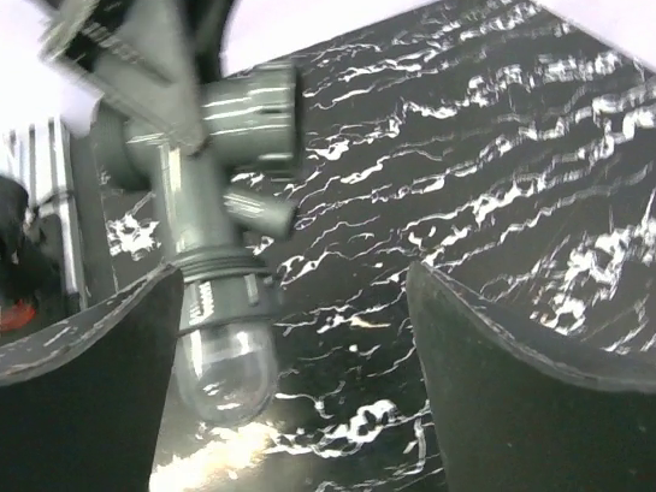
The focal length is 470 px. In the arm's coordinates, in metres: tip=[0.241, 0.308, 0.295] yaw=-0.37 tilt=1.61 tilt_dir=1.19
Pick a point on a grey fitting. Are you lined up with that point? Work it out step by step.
Grey fitting: pixel (252, 112)
Going straight down, the gripper lands at: (352, 481)
Gap right in the image: about -0.020 m
Gap up in the image: about 0.099 m
Image right, in the arm's axes = (cos(yaw), sin(yaw)) = (cos(-0.37), sin(-0.37)) = (0.932, -0.362)
Image up, in the arm's axes = (-sin(yaw), cos(yaw)) = (0.362, 0.932)
Move = gap right * image right + gap up * image up = -0.020 * (0.932, -0.362) + 0.099 * (0.362, 0.932) = (0.017, 0.100) m
New position = tip + move = (0.241, 0.308) + (0.017, 0.100) = (0.258, 0.408) m
Length of the move = sqrt(0.017^2 + 0.100^2) = 0.101 m
Lined up (within 0.02 m)? 0.101 >= 0.02, so no
